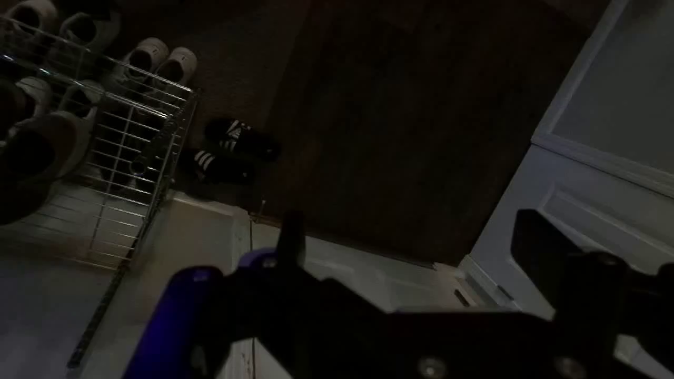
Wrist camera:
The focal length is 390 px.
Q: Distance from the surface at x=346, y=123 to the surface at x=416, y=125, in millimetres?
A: Around 304 millimetres.
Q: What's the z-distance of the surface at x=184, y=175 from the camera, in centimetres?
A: Around 147.7 centimetres.
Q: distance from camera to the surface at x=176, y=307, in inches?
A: Around 3.7 inches.
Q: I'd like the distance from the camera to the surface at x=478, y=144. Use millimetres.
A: Around 1722 millimetres.
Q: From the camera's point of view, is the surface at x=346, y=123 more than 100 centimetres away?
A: Yep.
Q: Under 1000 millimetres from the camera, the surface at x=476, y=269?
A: Nope.
